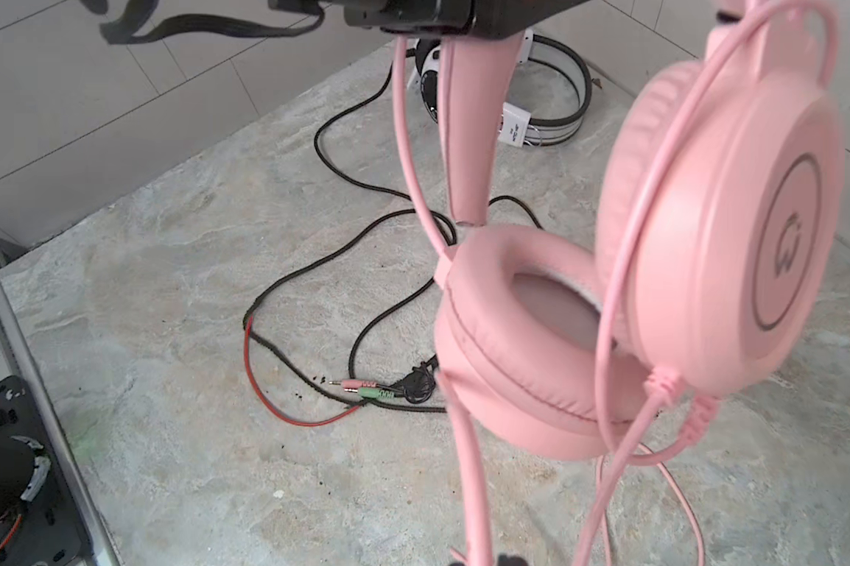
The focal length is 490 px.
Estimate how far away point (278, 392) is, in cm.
48.6
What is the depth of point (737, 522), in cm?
41.9
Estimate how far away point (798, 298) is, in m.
0.176
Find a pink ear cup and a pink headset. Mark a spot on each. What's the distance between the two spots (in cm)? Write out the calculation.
Pink ear cup: at (516, 322), depth ~ 18.3 cm
Pink headset: at (541, 380), depth ~ 17.8 cm
Gap in the image plane ~ 2.1 cm
Depth gap = 18.3 - 17.8 = 0.5 cm
Straight-line distance = sqrt(gap in the image plane**2 + depth gap**2) = sqrt(2.1**2 + 0.5**2) = 2.2 cm
